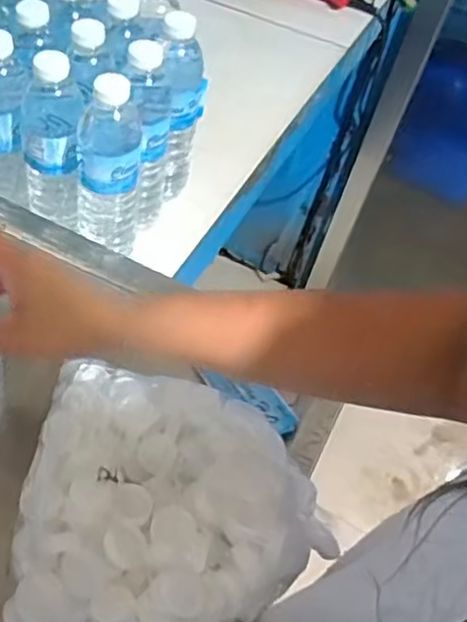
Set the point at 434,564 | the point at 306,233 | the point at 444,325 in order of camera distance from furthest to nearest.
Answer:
1. the point at 306,233
2. the point at 444,325
3. the point at 434,564

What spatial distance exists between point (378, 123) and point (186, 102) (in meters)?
0.96

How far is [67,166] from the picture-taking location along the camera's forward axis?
614 mm

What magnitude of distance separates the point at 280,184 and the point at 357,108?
0.25 m

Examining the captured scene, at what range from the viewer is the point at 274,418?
0.57 m

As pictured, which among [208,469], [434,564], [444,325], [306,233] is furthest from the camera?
[306,233]

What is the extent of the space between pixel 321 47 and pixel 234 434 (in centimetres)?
75.4

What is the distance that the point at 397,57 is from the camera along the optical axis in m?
1.31

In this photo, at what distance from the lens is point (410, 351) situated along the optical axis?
1.324 feet

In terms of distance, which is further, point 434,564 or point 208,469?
point 208,469

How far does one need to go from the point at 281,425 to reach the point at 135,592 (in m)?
0.19

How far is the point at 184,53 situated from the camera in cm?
65.0

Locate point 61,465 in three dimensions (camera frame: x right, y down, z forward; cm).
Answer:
(-12.9, 11.7, 47.4)

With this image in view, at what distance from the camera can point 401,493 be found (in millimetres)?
1463

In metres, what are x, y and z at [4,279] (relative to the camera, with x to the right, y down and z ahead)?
(-0.146, -0.019, 0.399)

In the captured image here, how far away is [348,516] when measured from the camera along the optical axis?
1.47m

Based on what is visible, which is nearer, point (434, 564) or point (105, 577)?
point (434, 564)

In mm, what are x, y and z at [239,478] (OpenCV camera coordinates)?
(2, 119, 464)

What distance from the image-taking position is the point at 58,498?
1.465 feet

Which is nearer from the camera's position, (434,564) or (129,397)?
(434,564)

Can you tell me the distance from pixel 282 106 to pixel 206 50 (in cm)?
15.0

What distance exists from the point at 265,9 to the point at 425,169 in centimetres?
120.3

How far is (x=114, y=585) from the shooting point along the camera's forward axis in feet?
1.40
